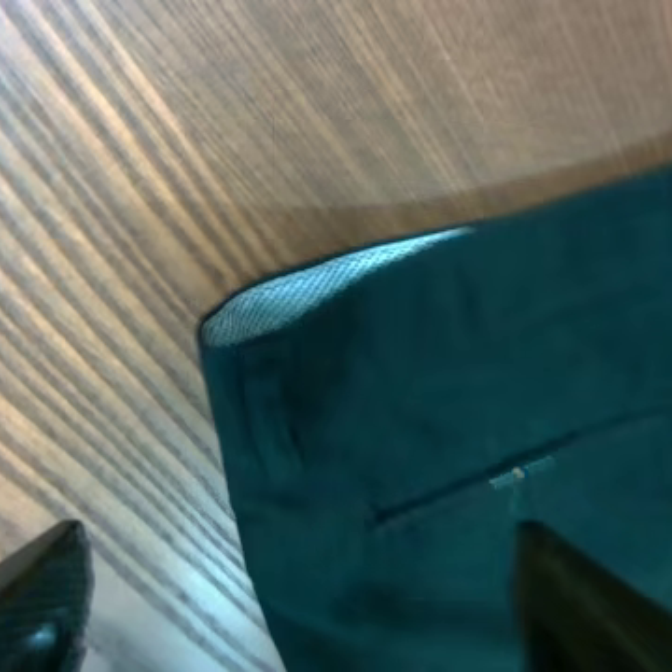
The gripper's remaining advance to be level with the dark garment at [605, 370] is 11.4cm.
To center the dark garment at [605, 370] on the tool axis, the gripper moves 10.6cm right and 3.1cm down.
